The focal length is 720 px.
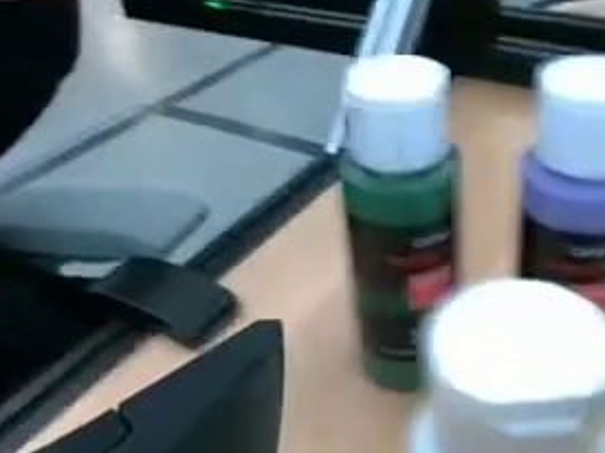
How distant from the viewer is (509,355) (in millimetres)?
95

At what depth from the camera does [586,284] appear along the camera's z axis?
0.180 metres

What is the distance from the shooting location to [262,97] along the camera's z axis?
93.13 inches

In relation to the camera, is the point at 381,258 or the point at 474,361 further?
the point at 381,258

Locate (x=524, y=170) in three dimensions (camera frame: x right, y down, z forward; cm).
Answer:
(5.9, -1.5, 18.2)

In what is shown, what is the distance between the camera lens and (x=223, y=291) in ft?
0.866

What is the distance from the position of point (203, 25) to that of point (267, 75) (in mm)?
2011

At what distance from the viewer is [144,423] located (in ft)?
0.240

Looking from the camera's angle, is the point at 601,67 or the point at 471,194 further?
the point at 471,194

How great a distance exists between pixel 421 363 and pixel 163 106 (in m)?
2.258

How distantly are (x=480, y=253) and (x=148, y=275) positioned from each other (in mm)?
126

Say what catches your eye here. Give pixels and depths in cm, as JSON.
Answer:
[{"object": "green bottle", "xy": [399, 227], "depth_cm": 18.6}, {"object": "small white-capped bottle", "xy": [520, 432], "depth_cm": 9.0}, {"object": "purple bottle", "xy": [584, 188], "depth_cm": 16.9}]

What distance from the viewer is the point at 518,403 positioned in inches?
3.55

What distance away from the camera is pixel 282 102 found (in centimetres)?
231.3

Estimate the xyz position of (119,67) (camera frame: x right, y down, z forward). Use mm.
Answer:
(-663, -588, 2719)

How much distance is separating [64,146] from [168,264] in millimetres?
2070

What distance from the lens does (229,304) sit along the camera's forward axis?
26.0cm

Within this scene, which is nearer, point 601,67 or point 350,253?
point 601,67
